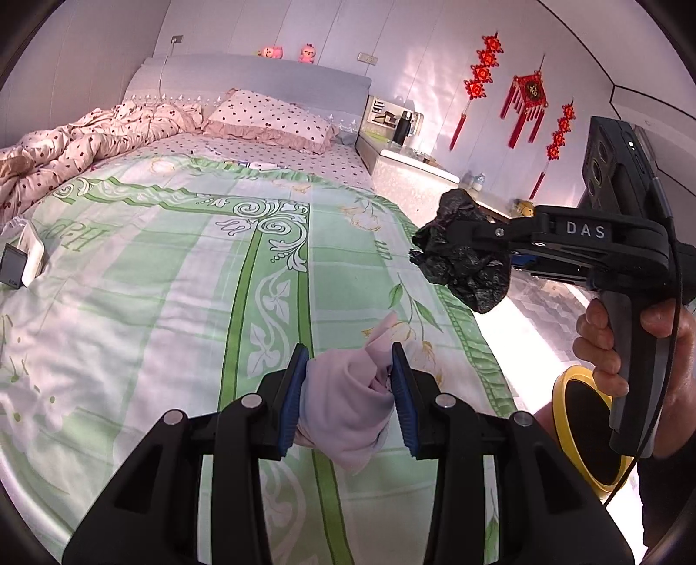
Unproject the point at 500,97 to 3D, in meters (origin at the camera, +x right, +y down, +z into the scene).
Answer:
(1.462, -1.789, 1.801)

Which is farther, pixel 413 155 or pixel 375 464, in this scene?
pixel 413 155

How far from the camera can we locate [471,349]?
354mm

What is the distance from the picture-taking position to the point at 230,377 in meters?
0.241

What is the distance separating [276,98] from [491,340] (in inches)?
79.97

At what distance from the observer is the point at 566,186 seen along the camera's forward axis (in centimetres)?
240.3

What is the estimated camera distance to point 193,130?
1170 mm

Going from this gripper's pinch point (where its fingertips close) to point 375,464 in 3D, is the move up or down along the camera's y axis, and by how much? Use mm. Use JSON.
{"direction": "down", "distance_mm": 127}

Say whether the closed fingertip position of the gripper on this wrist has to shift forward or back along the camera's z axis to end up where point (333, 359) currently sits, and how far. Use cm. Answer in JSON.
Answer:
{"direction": "back", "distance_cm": 1.8}

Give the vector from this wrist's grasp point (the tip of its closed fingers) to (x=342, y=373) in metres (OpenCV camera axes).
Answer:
(-0.003, 0.002, -0.026)

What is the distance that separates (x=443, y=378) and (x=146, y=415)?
32.7 centimetres

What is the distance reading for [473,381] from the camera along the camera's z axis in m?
0.302

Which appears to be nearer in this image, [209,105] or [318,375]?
[318,375]

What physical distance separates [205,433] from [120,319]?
285 millimetres

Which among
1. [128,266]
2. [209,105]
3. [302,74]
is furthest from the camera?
[302,74]

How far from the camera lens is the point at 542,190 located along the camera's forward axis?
244.0 centimetres

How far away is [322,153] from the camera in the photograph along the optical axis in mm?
1362

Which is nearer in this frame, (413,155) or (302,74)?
(413,155)

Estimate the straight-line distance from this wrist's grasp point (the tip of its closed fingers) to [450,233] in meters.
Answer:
0.103

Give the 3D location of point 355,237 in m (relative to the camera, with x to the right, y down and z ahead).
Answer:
(0.011, -0.087, 0.516)

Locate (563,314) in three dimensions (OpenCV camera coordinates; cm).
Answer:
(201.6, 30.5, 190.1)

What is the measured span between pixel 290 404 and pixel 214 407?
0.179 meters

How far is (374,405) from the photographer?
99 millimetres

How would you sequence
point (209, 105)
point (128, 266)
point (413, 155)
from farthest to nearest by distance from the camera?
point (209, 105) → point (413, 155) → point (128, 266)

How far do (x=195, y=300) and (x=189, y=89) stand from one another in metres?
2.013

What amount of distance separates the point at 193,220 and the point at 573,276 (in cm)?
56.2

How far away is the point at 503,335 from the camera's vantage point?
4.376 ft
